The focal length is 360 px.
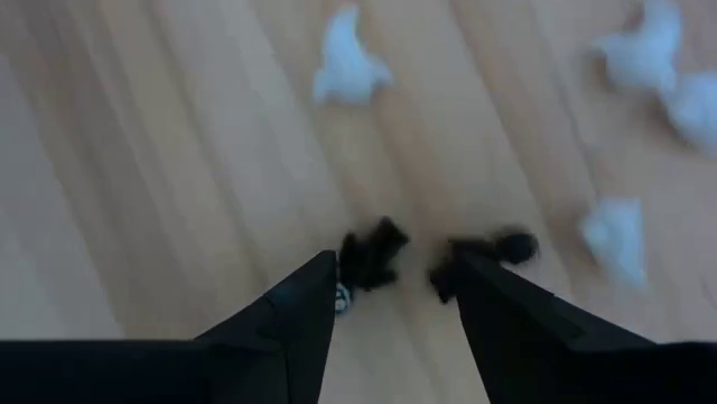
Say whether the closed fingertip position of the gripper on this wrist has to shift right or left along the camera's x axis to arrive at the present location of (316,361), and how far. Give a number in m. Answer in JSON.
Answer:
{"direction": "left", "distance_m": 0.021}

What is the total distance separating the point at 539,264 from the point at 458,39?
0.280ft

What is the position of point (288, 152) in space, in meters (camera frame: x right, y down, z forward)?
(-0.026, -0.018, 0.130)

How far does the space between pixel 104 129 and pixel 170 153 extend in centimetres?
2.5

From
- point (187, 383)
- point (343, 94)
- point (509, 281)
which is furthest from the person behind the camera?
point (343, 94)

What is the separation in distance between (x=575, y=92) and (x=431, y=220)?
7.0 cm

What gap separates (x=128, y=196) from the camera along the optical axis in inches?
5.09

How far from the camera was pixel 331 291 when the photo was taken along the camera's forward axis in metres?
0.093

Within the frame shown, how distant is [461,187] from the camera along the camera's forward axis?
0.130 metres

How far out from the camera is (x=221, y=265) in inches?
5.08

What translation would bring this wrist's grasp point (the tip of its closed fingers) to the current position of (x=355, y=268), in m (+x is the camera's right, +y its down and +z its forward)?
(-0.013, 0.004, 0.015)

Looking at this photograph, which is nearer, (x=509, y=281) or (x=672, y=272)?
(x=509, y=281)

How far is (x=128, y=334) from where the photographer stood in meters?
0.129

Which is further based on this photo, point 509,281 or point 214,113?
point 214,113

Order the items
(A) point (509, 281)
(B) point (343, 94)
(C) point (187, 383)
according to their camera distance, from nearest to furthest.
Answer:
(C) point (187, 383), (A) point (509, 281), (B) point (343, 94)

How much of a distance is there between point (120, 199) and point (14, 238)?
4.0 centimetres

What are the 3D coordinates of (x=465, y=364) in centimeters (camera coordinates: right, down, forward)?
(3.7, 5.7, 12.9)

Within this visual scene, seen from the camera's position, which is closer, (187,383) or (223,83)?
(187,383)

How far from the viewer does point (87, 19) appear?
0.130 m

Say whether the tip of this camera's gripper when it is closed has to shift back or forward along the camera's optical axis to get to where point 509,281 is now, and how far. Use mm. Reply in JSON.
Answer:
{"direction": "back", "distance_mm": 26}

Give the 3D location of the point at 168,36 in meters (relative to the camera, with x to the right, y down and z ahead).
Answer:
(-0.069, -0.060, 0.130)

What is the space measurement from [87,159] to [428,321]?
5.30 inches

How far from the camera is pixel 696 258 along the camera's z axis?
5.13 inches

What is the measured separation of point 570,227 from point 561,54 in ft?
0.205

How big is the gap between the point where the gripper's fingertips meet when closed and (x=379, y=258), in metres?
0.016

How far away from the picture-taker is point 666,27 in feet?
0.420

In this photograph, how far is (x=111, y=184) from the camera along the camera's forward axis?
0.129 m
